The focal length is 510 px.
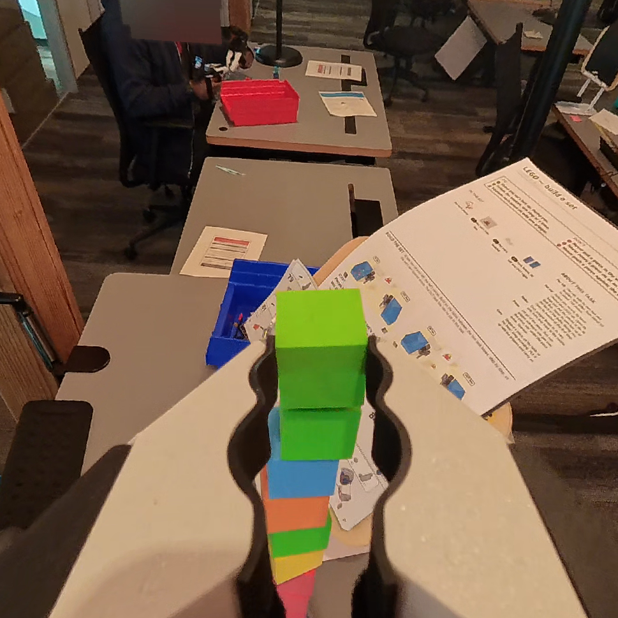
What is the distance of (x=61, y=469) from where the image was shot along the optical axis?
28.11 inches

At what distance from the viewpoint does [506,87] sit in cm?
291.7

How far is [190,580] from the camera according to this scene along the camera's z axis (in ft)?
0.211

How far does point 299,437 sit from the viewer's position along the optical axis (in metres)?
0.160

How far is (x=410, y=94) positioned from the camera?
508.1cm

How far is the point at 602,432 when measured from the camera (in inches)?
85.75

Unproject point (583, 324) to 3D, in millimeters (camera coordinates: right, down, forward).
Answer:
(265, 20, 492)

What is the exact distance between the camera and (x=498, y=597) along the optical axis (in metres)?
0.061

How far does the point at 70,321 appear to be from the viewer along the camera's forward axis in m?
1.206

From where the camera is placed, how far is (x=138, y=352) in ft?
3.042
